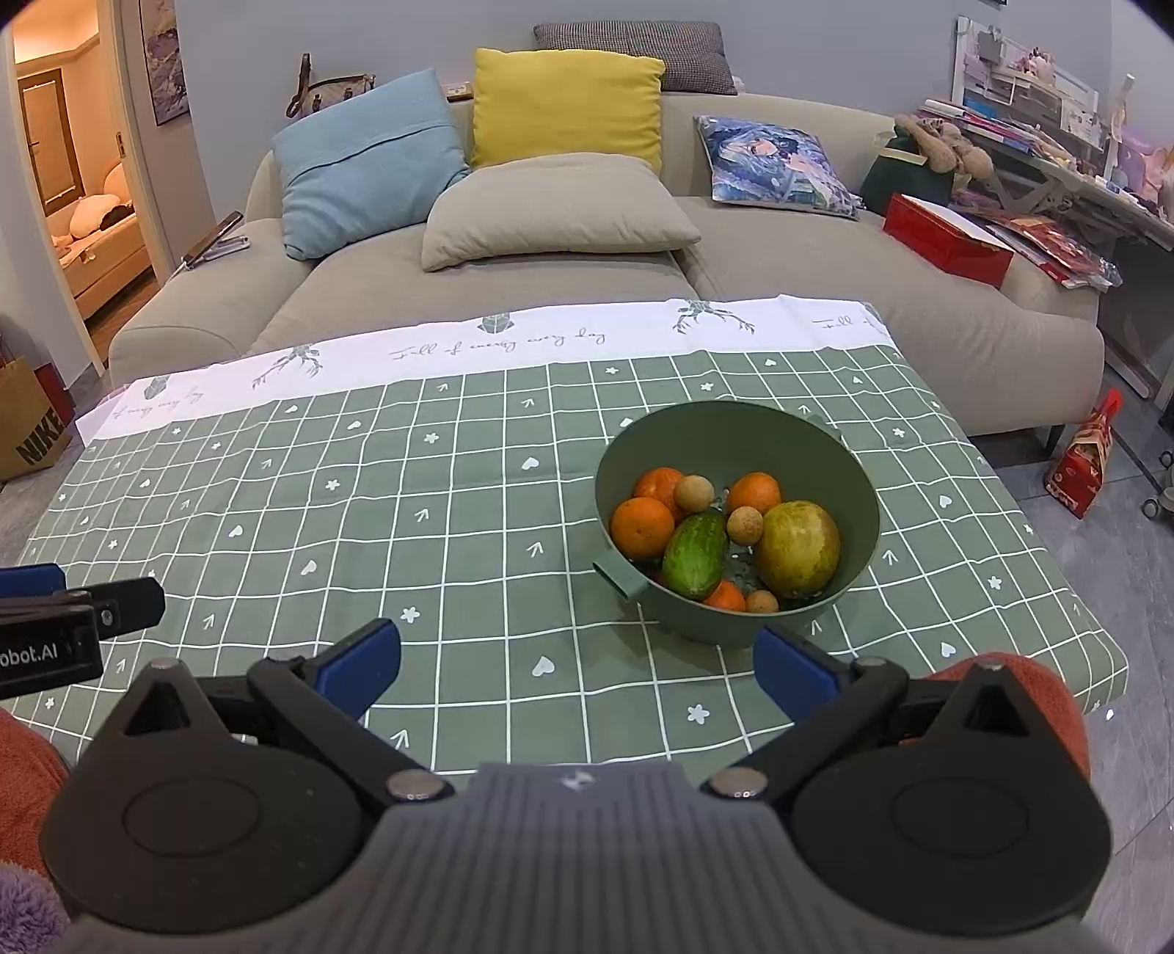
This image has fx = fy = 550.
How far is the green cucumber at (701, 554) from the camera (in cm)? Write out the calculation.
True size: about 3.4 cm
Edge pixels: (665, 549), (724, 558)
Size in the image = sqrt((724 - 665)^2 + (558 - 549)^2) = 60 px
Depth = focal length * true size / size in the image = 550 * 3.4 / 60 = 31.2 cm
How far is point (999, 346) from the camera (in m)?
0.785
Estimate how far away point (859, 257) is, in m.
0.848
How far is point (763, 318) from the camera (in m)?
0.685
